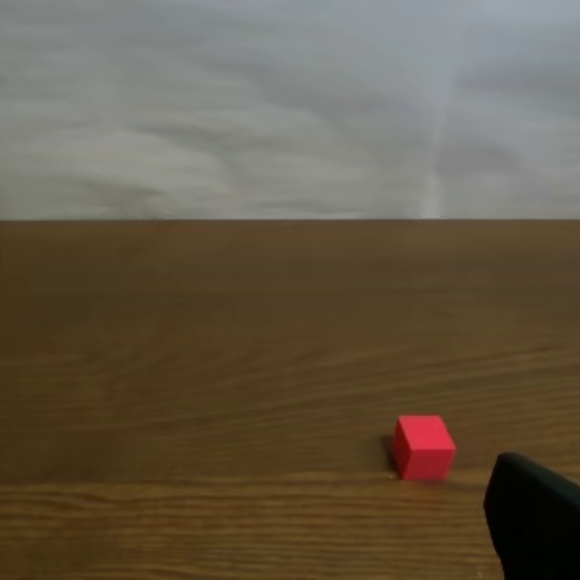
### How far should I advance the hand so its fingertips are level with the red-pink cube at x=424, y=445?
The red-pink cube at x=424, y=445: 6.5 in.

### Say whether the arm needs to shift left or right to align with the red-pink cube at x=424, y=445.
Right, judging by the image.

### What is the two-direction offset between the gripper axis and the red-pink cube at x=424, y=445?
It's 4.0 in right and 5.5 in down.

